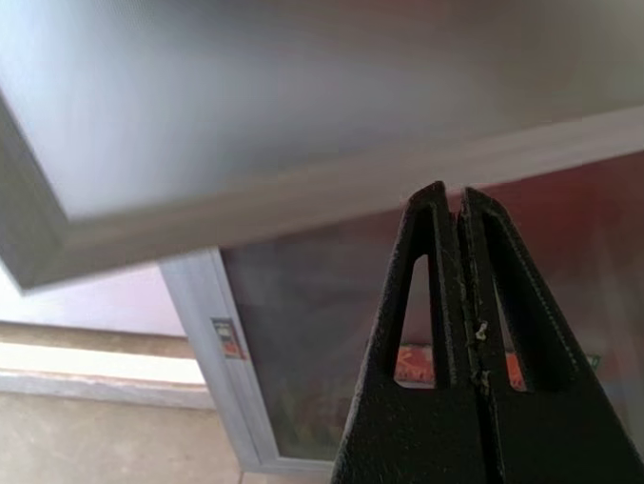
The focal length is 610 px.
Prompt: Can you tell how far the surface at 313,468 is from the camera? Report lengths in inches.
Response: Somewhere near 41.6in.

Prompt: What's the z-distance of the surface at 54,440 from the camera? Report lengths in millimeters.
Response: Approximately 1314mm.

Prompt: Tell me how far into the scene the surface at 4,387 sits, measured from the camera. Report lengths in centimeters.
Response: Its depth is about 138.0cm.

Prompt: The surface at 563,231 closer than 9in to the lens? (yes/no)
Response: No.

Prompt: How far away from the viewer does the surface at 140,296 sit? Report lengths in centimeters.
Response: Estimated at 113.4cm.

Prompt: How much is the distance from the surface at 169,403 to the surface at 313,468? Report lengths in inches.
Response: About 16.3in.

